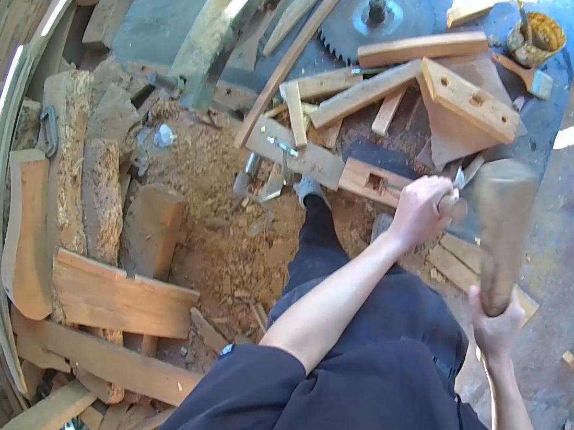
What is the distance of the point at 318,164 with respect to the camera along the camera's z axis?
700 millimetres

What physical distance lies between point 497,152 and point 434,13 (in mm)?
382

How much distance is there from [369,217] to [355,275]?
99.2 cm

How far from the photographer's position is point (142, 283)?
4.760 ft

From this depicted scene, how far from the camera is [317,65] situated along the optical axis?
71.4cm

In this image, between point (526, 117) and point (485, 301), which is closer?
point (485, 301)

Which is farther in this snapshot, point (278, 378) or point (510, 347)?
point (510, 347)

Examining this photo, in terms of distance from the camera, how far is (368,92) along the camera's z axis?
2.102 feet

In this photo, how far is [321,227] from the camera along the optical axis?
1.059 metres

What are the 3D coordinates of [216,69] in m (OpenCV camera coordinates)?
(-0.144, -0.264, 0.546)

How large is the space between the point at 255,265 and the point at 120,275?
67.9cm

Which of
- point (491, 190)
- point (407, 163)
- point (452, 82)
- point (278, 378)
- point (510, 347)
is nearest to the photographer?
point (491, 190)

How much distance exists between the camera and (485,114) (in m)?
0.517

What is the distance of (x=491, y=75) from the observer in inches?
21.39

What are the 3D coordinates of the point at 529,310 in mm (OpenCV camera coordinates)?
(1124, 460, 1151)

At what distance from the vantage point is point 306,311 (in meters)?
0.420

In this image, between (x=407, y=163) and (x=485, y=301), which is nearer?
(x=485, y=301)

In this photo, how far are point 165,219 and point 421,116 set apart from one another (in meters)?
1.244

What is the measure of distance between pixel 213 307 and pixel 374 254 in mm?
1372

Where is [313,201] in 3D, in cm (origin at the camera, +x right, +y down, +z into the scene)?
(11.0, -5.6, 133.9)

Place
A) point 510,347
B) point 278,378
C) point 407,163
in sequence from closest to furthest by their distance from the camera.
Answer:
point 278,378 < point 510,347 < point 407,163

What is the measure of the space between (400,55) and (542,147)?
402 mm

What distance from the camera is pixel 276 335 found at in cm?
40.5
